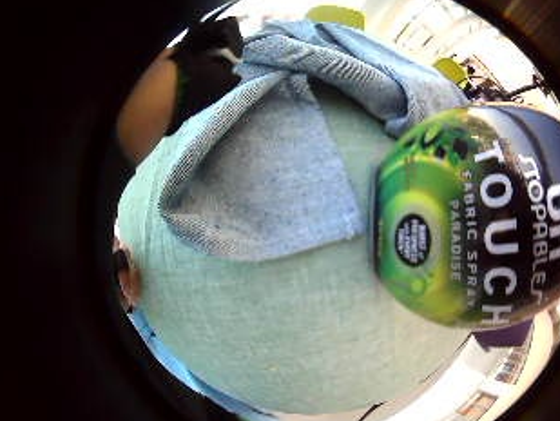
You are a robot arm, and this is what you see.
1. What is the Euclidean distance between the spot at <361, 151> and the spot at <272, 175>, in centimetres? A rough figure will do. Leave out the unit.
8
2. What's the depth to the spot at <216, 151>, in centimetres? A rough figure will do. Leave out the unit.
11
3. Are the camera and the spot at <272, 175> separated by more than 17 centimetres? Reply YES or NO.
NO
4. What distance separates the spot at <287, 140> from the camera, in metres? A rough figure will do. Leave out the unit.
0.11
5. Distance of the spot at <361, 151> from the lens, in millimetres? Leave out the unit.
102
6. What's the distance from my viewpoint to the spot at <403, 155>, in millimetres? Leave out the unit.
55
